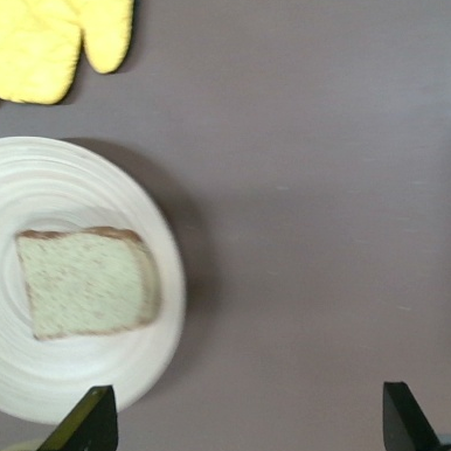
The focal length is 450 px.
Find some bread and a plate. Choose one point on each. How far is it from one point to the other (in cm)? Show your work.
Bread: at (91, 278), depth ≈ 45.2 cm
Plate: at (2, 187), depth ≈ 45.6 cm
Difference in the image plane ≈ 13.1 cm
Depth difference = 45.6 − 45.2 = 0.4 cm
Straight-line distance = √(difference in the image plane² + depth difference²) = √(13.1² + 0.4²) = 13.1 cm
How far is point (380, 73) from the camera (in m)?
0.42
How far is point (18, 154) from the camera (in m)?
0.44
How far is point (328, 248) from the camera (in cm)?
45.8
